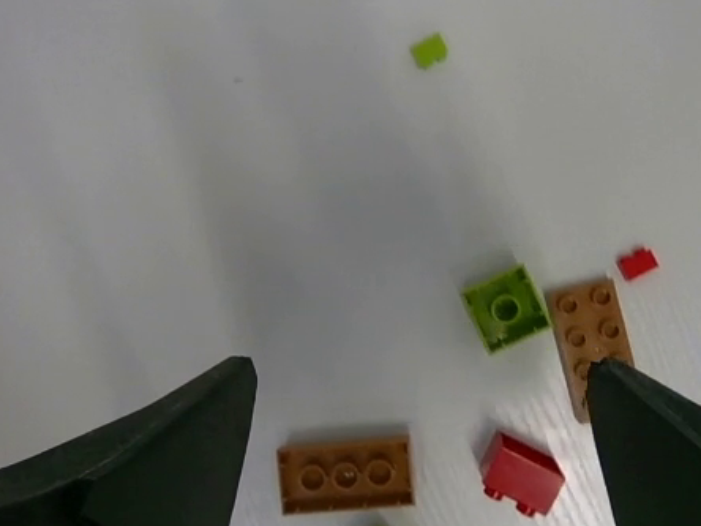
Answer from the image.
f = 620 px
(1) A person stands in front of the camera, facing it. Which of their hands, left or right, is nearer to the large red lego near (520, 473)?
Solution: left
(2) Were the brown brick near (351, 476) and the large red lego near (520, 473) swapped, would the camera then see the large red lego near (520, 473) to the right or left of the brown brick near (351, 476)?
Solution: left
